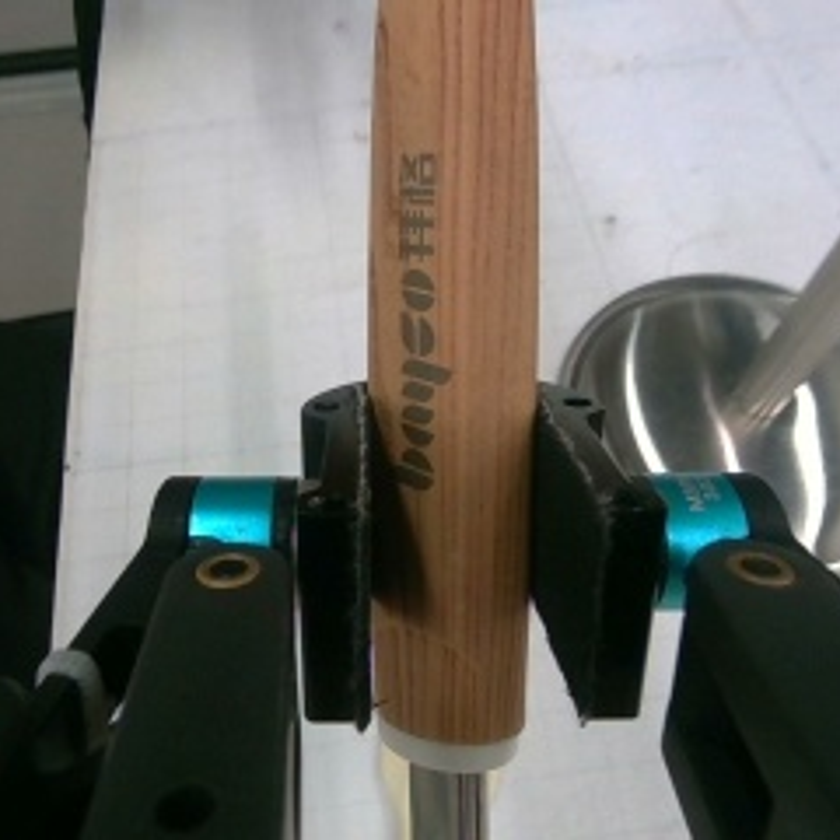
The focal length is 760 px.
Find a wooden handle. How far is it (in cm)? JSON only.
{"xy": [453, 302], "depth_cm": 8.8}
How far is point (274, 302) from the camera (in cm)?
35.4
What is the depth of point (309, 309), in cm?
35.1
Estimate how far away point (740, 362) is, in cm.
31.8
